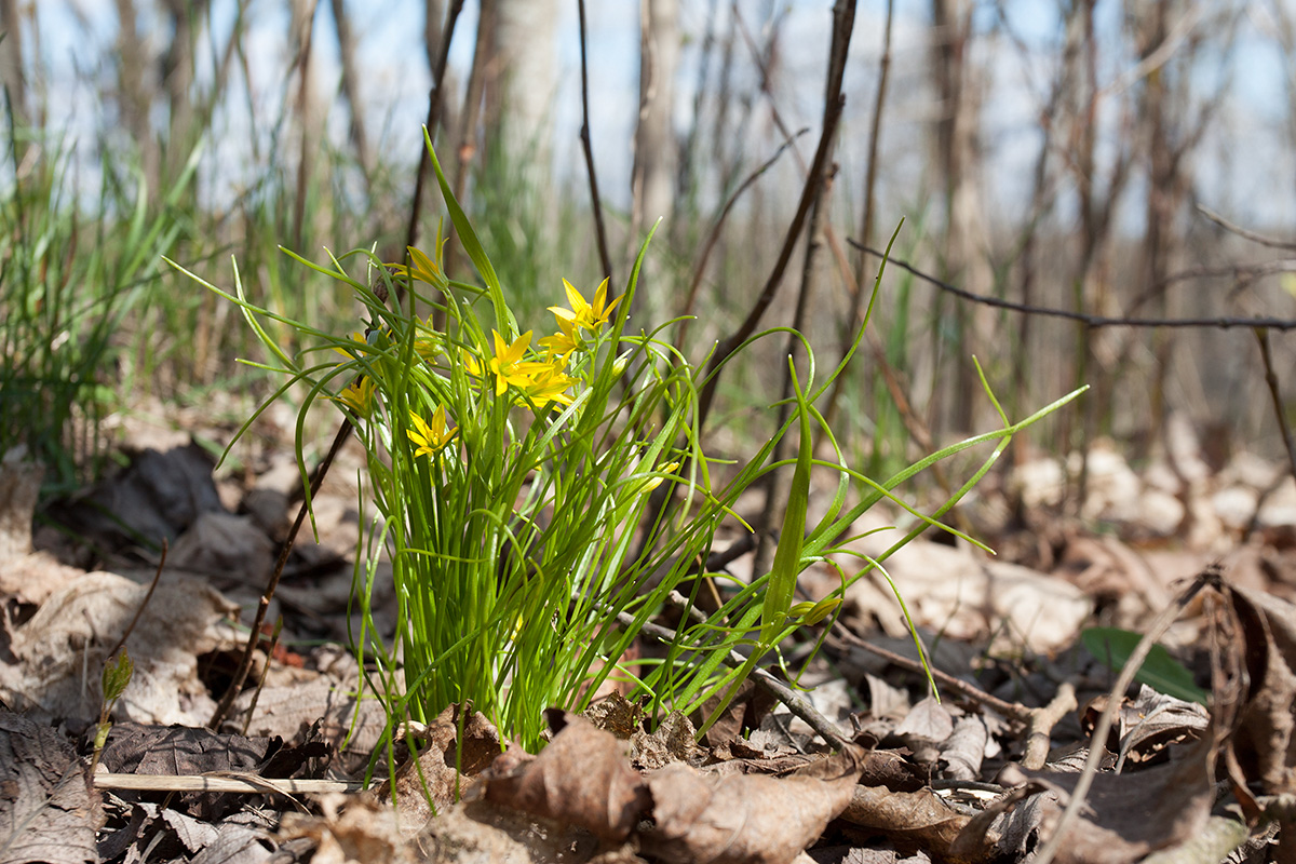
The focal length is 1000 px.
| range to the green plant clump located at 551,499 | 326 millimeters. |
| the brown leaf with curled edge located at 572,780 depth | 264 millimeters. |
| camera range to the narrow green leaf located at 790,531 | 270 millimeters. |
